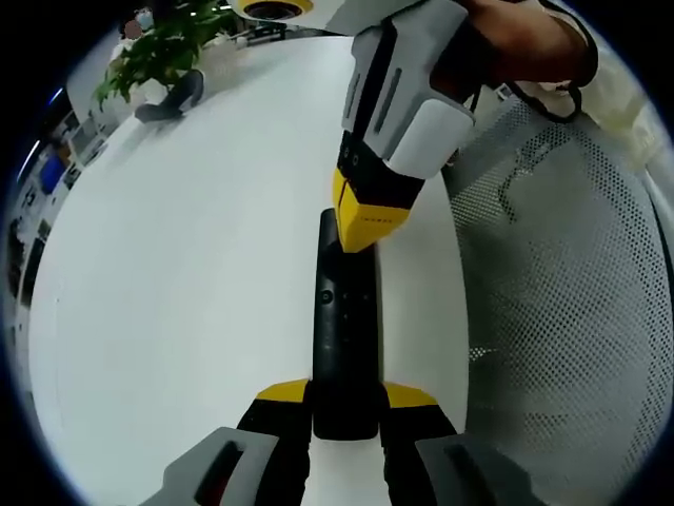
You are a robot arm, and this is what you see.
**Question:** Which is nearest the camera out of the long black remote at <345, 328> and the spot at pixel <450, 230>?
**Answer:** The long black remote at <345, 328>

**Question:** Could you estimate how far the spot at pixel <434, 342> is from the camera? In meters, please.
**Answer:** 0.134 m

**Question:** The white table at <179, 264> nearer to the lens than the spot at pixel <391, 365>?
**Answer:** No

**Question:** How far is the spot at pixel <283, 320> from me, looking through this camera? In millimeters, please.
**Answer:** 140 mm

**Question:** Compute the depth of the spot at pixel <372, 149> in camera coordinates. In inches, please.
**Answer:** 2.9 in

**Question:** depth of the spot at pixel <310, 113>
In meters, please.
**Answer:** 0.239 m

